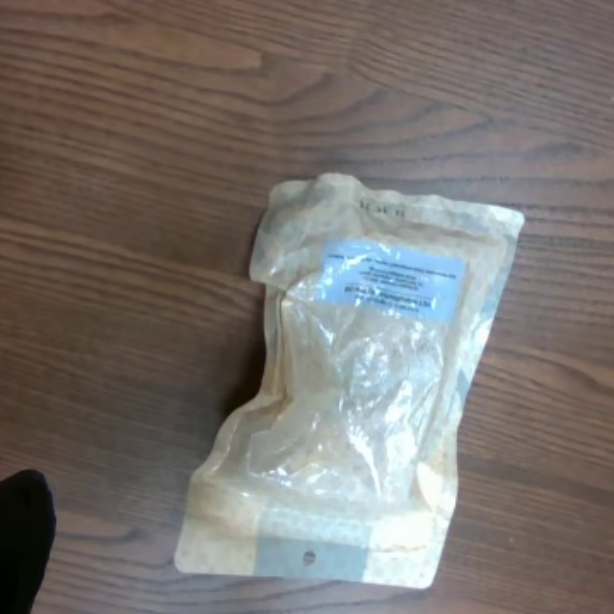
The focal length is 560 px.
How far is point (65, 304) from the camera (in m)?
0.318
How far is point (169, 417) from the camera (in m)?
0.327
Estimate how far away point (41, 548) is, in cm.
9.3
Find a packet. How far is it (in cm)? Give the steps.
Position in the image: (323, 486)
Opposite edges: (302, 577), (394, 194)
Size in the image = sqrt((394 - 302)^2 + (577 - 194)^2) = 394 px
Real size ≈ 22.3 cm
Depth = focal length * real size / size in the image = 560 * 22.3 / 394 = 31.7 cm
